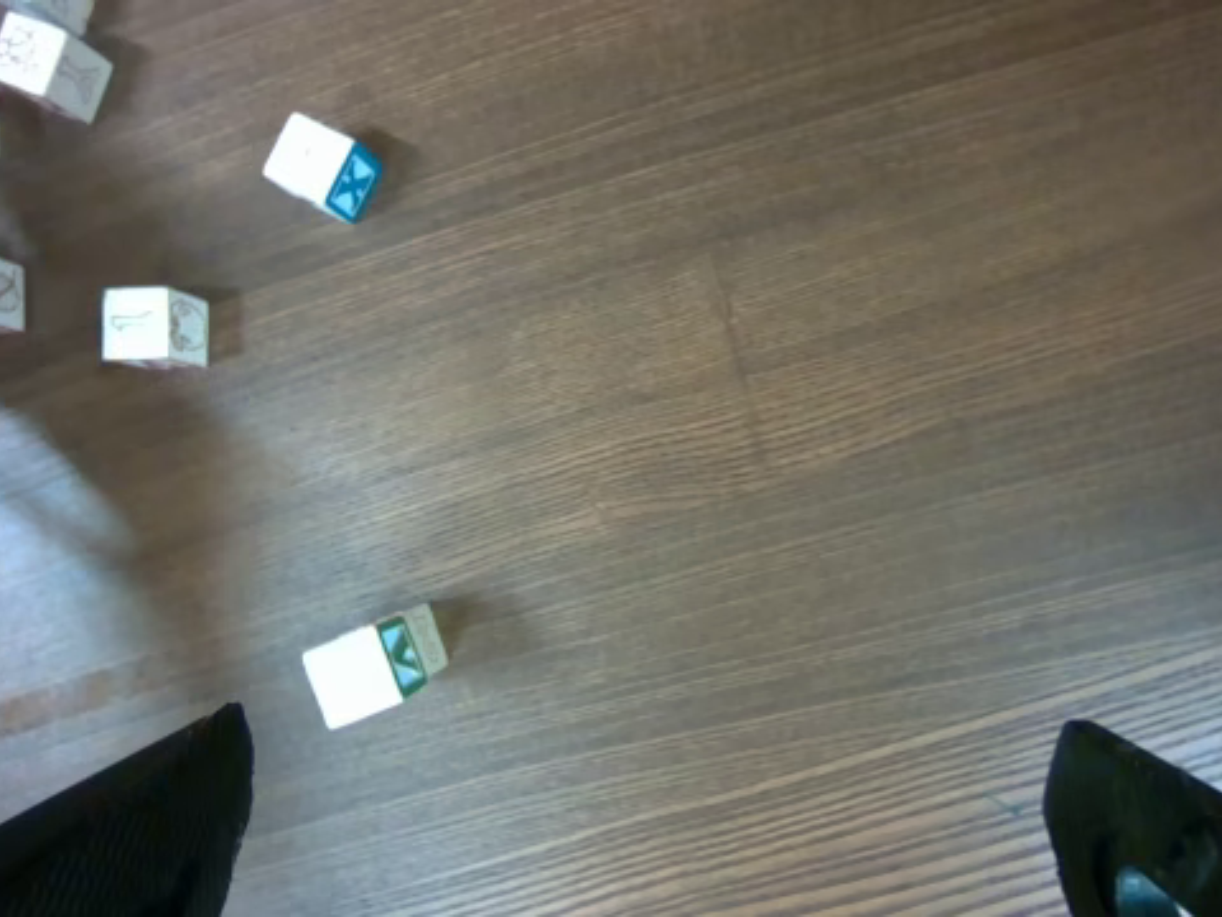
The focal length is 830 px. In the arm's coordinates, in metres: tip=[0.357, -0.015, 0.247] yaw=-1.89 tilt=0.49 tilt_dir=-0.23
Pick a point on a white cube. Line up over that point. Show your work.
White cube: pixel (156, 319)
Going straight down, the gripper lands at: (678, 573)
Error right in the image ≈ -0.221 m
Error up in the image ≈ 0.105 m
Image right, in the arm's axes = (cos(yaw), sin(yaw)) = (cos(-1.89), sin(-1.89)) = (-0.314, -0.949)
Image up, in the arm's axes = (-sin(yaw), cos(yaw)) = (0.949, -0.314)
Move = error right · image right + error up · image up = -0.221 · (-0.314, -0.949) + 0.105 · (0.949, -0.314) = (0.169, 0.177) m
Target = tip + move = (0.357, -0.015) + (0.169, 0.177) = (0.526, 0.162) m
Distance to move = √(0.169² + 0.177²) = 0.245 m
Already lined up (within 0.02 m)? 0.245 ≥ 0.02, so no
